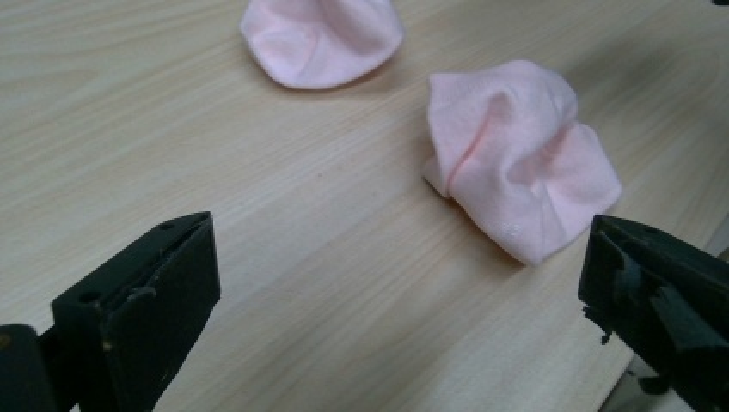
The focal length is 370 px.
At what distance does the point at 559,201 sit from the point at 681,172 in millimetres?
87

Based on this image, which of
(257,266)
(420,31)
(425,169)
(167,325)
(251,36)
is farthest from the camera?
(420,31)

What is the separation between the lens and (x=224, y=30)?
195 mm

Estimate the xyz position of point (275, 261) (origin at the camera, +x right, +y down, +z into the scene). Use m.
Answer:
(-0.032, 0.021, 0.137)

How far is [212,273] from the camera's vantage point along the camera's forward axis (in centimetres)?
8.2

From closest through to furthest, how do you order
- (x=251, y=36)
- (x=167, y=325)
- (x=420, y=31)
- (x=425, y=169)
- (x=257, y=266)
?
1. (x=167, y=325)
2. (x=257, y=266)
3. (x=425, y=169)
4. (x=251, y=36)
5. (x=420, y=31)

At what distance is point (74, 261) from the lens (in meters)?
0.126

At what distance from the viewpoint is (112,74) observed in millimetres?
170

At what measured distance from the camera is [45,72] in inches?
6.48

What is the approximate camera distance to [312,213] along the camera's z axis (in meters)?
0.149

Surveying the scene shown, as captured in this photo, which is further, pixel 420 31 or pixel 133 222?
pixel 420 31

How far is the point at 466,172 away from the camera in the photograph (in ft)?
0.469

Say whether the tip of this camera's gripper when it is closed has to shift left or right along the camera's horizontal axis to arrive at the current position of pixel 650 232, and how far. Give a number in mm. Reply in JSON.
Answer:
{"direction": "right", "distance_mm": 48}

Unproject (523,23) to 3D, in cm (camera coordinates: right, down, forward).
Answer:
(10.4, -11.9, 24.0)

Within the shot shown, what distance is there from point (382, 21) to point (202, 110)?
0.308 ft

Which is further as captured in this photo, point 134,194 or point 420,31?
point 420,31

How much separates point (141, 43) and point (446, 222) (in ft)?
0.558

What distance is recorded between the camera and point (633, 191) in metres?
0.181

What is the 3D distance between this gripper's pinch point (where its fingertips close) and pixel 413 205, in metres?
0.048

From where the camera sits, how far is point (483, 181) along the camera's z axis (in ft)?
0.454

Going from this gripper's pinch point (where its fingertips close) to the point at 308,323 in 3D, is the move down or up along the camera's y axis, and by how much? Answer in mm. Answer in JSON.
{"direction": "down", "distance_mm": 34}

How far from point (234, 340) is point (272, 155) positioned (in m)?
0.077

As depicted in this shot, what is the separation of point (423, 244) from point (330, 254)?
38mm

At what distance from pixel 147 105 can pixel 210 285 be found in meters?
0.120

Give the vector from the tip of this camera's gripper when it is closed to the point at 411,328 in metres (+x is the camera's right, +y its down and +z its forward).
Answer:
(0.007, 0.037, 0.019)

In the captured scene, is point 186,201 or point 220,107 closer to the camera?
point 186,201

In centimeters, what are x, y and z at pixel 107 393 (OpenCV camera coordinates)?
(-3.8, 2.8, 5.5)
